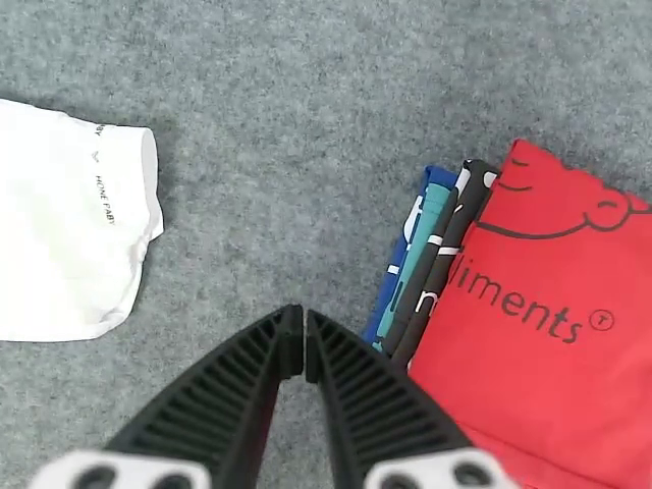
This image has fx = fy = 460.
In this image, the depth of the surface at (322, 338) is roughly 120 mm.
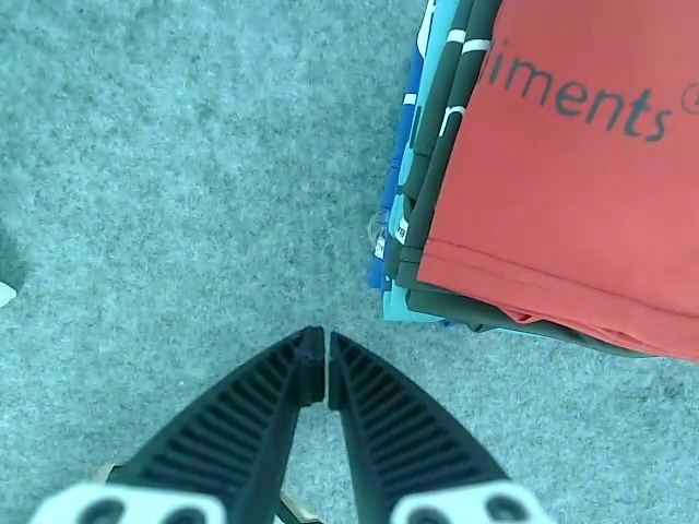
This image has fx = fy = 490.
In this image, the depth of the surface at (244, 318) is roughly 256 mm.
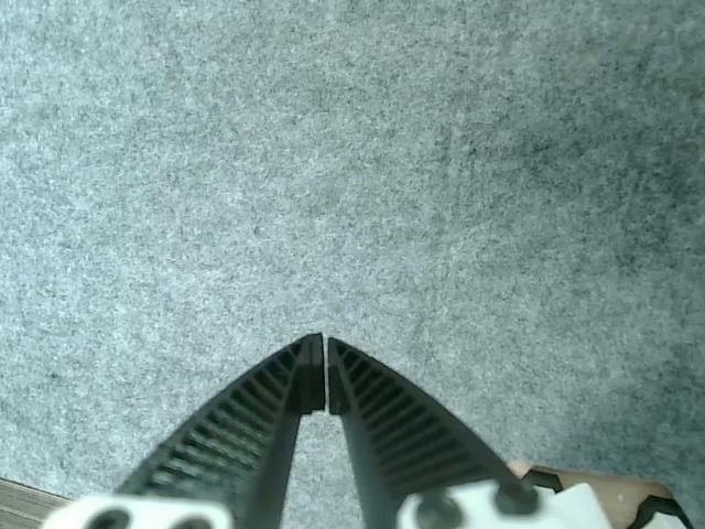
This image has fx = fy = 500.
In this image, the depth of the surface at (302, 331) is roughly 269 mm.
